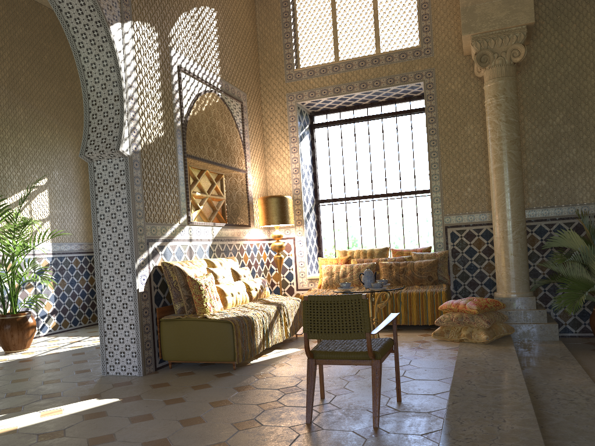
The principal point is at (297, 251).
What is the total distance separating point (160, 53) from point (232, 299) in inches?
161

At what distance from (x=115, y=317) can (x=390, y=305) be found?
4924mm

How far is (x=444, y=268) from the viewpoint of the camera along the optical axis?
10.2m

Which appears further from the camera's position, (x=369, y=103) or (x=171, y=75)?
(x=369, y=103)

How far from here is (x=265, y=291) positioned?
9.50 m

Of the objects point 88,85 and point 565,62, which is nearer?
point 88,85

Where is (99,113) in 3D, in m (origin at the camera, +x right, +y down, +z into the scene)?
(-2.82, -1.97, 7.33)

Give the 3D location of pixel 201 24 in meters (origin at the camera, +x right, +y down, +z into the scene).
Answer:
(-1.77, -4.18, 9.46)

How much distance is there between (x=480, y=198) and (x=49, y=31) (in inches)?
431

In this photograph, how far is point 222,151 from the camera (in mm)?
9944

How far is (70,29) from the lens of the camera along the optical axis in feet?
23.4

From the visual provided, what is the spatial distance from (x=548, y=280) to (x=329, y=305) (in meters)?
6.93

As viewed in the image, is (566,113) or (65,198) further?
(65,198)

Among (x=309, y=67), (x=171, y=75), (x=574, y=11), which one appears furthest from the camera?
(x=309, y=67)

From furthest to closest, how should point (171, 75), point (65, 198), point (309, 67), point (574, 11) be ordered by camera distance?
1. point (65, 198)
2. point (309, 67)
3. point (574, 11)
4. point (171, 75)

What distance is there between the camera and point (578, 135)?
976 cm

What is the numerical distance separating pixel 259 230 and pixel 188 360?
4533mm

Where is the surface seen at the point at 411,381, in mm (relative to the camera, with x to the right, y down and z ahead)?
(1352, 1542, 6094)

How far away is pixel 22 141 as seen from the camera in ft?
38.4

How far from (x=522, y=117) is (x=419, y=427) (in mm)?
7689

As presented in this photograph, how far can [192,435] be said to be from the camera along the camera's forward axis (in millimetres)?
4720

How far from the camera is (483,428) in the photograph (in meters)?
4.44

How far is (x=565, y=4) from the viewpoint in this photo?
32.1 ft
